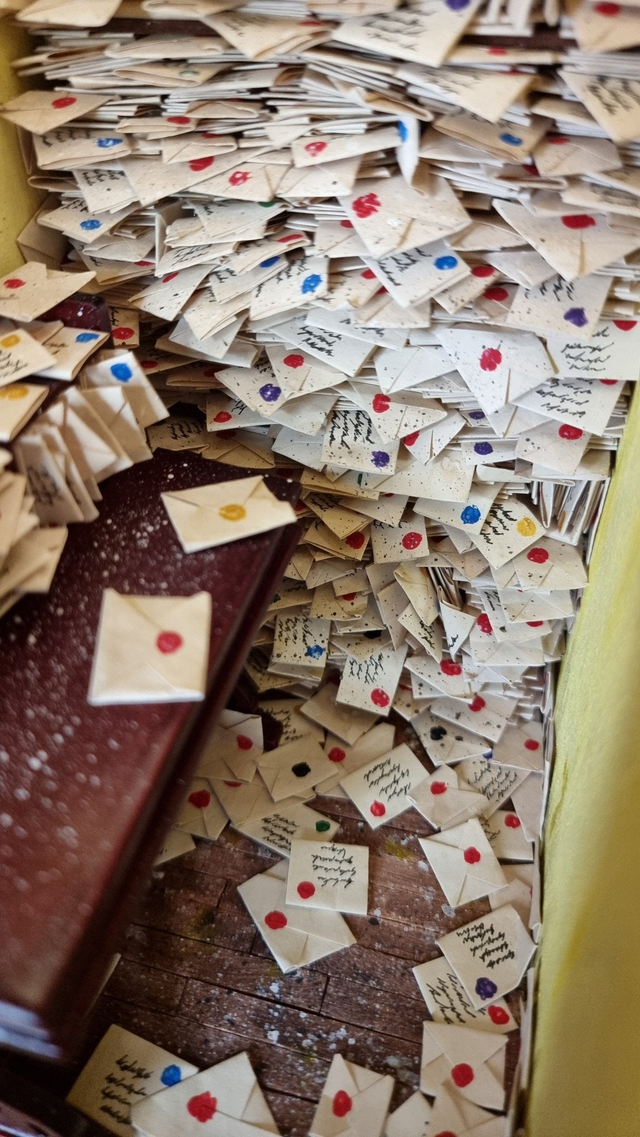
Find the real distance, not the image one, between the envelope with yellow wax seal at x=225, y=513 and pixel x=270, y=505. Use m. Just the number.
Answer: 0.006
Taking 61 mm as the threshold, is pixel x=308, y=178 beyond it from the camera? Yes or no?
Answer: Yes
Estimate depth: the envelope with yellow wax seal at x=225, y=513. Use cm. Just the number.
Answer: 13.5
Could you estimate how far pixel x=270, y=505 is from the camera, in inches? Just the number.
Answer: 5.4
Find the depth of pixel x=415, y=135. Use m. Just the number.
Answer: 0.136
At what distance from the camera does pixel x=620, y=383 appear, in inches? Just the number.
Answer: 6.0
